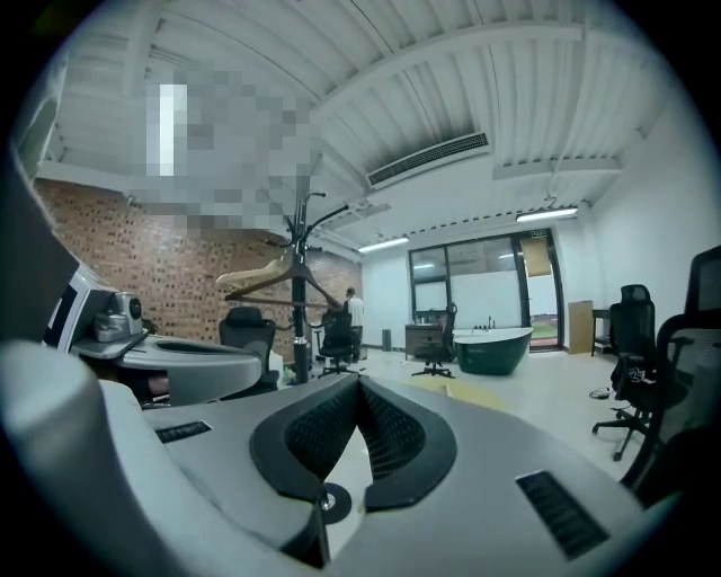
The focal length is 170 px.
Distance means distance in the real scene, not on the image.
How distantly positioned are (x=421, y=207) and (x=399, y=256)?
98.31 inches

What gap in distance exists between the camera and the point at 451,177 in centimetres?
242.1

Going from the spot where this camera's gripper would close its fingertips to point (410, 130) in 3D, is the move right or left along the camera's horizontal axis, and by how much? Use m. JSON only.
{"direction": "right", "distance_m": 0.834}

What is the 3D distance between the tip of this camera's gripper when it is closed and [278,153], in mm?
3352

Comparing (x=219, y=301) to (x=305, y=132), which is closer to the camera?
(x=305, y=132)

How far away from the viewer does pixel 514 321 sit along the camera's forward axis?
13.507 ft

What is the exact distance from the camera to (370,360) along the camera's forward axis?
16.794 ft

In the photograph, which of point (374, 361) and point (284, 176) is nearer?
point (284, 176)

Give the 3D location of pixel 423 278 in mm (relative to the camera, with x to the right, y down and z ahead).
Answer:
(2473, -283, 5985)

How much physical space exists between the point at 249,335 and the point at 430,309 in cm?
556.0

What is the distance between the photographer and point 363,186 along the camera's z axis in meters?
3.31

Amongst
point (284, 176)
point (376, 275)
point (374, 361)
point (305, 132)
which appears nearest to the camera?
point (305, 132)

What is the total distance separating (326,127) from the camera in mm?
1941

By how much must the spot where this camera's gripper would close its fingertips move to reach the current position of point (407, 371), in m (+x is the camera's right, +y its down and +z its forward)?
(1.310, 2.045, 3.819)

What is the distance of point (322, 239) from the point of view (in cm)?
544.3

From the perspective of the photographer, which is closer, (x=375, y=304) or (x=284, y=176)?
(x=284, y=176)

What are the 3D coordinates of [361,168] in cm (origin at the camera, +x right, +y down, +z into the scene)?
(11.8, -217.5, 280.7)

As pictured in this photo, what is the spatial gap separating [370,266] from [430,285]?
2539 mm

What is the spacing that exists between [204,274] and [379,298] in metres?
5.55

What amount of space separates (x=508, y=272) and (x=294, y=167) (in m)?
6.42

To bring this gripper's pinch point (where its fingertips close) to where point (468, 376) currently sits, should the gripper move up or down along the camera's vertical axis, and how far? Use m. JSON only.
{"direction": "down", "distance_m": 1.866}

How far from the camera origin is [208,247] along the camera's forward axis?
2.84 meters

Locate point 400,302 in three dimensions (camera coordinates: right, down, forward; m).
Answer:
(1.678, 0.582, 6.175)

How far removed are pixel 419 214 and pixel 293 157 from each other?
11.499ft

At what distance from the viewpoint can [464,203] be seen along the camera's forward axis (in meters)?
3.74

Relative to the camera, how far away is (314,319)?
4.85 meters

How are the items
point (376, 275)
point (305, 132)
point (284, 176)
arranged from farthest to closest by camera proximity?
1. point (376, 275)
2. point (284, 176)
3. point (305, 132)
